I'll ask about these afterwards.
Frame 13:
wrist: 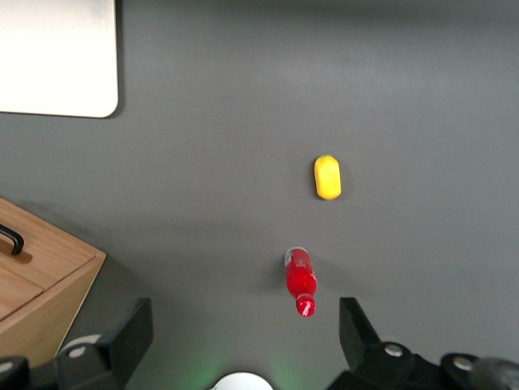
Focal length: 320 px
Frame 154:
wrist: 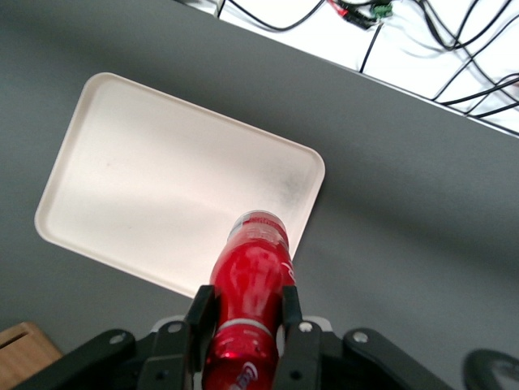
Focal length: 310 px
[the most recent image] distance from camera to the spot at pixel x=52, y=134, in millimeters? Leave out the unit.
475
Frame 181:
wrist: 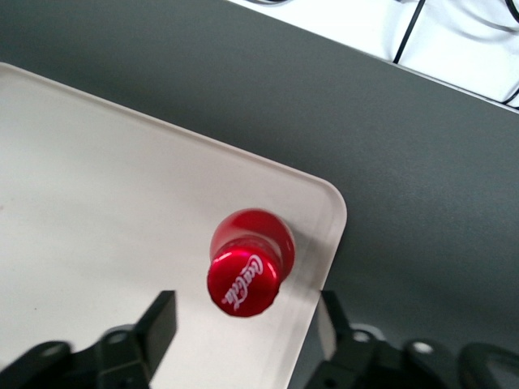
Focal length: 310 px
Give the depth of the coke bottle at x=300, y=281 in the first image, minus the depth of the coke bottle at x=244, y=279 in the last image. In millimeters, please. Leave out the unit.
409
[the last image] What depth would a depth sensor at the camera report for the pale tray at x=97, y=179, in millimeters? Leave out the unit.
299
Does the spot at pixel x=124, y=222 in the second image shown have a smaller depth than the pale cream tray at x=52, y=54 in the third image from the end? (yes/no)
yes
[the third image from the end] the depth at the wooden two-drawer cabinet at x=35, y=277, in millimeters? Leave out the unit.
505
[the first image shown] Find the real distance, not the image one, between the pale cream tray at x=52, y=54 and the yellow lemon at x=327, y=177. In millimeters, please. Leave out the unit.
552
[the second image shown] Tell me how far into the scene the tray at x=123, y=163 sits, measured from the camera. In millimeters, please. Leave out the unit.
474
